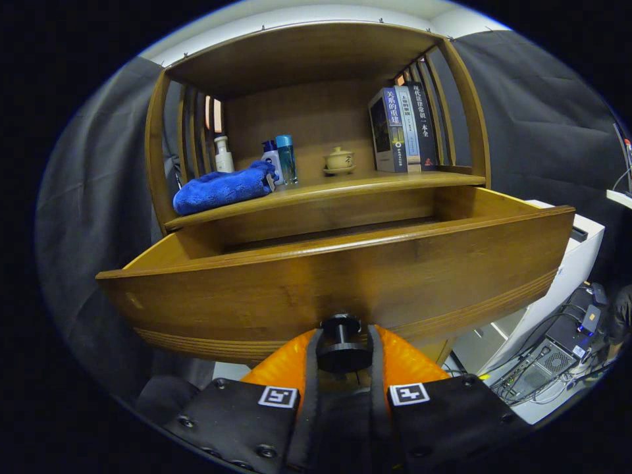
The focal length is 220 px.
Is the spot at pixel (285, 253) nearer than 20 centimetres to the camera or not? (yes/no) yes
Where along the depth axis is the wooden drawer at (340, 276), counting from the camera, in cm? Leave out the unit. 13.4
From where this photo was taken, how far away is the countertop at (380, 183), in cm? Leave out the unit. 29.1
which is nearer, the white bottle at (223, 155) or the folded blue towel at (223, 187) folded blue towel
So how far away from us is the spot at pixel (483, 280) in this picture, in cm? Leave out the unit. 13.3
Who's farther from the camera here, the small lidded teacup at (339, 159) or the spot at pixel (525, 284)? small lidded teacup at (339, 159)
Please report the distance between the lens and the spot at pixel (273, 273). Measure in cm. Leave out the unit. 13.5
Which sits in front relative to the camera, the spot at pixel (426, 122) or the spot at pixel (475, 287)? spot at pixel (475, 287)
